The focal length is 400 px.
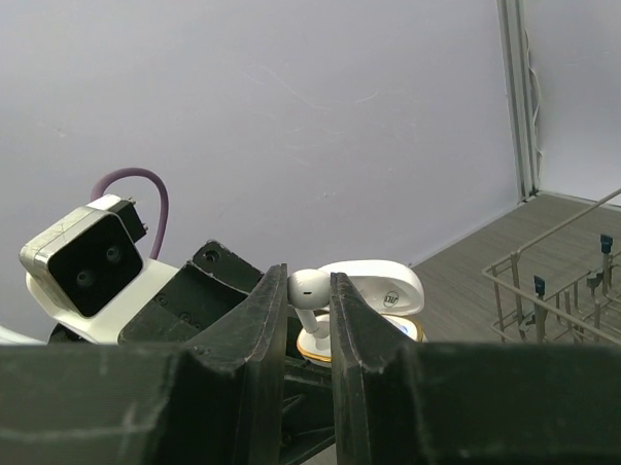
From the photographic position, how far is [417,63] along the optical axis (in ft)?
2.215

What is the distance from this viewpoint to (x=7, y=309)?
0.557 m

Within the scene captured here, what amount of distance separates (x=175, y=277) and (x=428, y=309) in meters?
0.472

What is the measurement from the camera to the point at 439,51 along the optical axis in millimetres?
684

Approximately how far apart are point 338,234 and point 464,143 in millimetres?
303

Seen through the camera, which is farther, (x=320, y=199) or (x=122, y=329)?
(x=320, y=199)

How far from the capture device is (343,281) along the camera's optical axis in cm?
12.9

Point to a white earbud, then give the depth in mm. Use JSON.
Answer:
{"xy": [306, 285], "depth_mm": 141}

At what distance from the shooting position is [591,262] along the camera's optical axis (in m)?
0.568

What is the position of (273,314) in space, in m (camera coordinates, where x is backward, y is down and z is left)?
(-0.099, 0.020, 0.009)

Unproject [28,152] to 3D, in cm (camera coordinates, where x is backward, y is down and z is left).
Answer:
(-51.2, -10.1, 35.9)

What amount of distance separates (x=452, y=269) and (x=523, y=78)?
392 mm

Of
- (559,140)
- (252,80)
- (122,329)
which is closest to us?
(122,329)

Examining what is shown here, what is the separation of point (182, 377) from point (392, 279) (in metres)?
0.113

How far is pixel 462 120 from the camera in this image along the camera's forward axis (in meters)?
0.743

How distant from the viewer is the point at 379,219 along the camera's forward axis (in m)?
0.741

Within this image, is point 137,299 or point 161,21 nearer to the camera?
point 137,299

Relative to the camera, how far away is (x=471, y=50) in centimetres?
70.6
